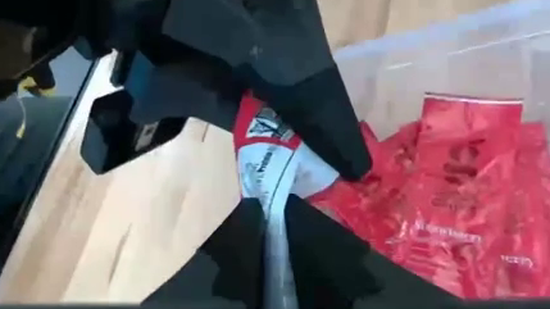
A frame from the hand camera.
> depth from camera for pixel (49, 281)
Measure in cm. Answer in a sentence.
The camera sees pixel (49, 281) at a depth of 34 centimeters.
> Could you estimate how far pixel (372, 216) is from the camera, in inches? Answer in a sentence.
Pixel (372, 216) is at a depth of 10 inches.
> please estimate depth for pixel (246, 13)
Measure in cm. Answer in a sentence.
The distance from the camera to pixel (246, 13) is 12 centimeters.
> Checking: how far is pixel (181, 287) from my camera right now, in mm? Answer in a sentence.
Along the camera's viewing axis, pixel (181, 287) is 61 millimeters out.
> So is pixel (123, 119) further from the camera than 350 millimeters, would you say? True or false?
false
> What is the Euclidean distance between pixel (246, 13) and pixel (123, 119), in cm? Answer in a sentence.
Between pixel (246, 13) and pixel (123, 119), the distance is 9 centimeters.
